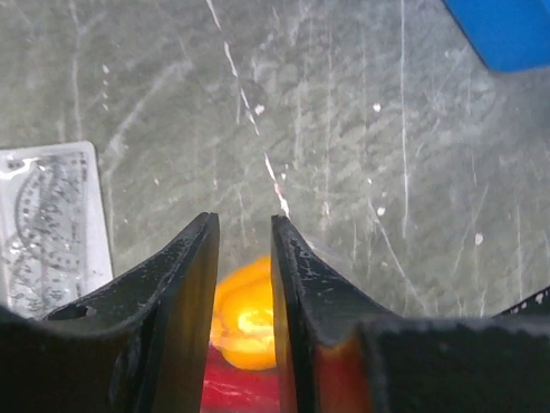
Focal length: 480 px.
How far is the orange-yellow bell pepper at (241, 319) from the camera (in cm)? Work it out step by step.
Physical span ≈ 6.5 cm
Endpoints: (239, 269), (243, 368)
Apparent span = √((243 - 239)² + (368 - 269)²) = 99 px
Depth = focal length × physical span / apparent span = 480 × 6.5 / 99 = 31.5 cm
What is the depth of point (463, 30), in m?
0.478
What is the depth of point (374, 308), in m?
0.077
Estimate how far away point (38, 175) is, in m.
0.357
